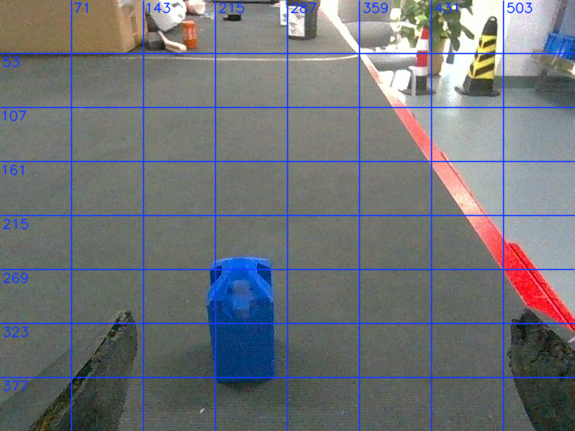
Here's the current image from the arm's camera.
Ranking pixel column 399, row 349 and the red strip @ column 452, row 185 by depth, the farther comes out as the red strip @ column 452, row 185.
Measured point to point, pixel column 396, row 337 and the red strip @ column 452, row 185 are 0.340 m apart.
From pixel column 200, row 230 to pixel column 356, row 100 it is 0.611 m.
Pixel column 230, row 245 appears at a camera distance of 0.506 m.
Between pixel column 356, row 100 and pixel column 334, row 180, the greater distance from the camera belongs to pixel column 356, row 100.
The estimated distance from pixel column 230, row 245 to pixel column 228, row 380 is 0.191 m.
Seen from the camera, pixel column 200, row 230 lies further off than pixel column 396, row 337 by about 0.149 m.
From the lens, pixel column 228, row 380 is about 0.339 m away.
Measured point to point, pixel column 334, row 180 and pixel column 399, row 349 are 0.338 m apart.
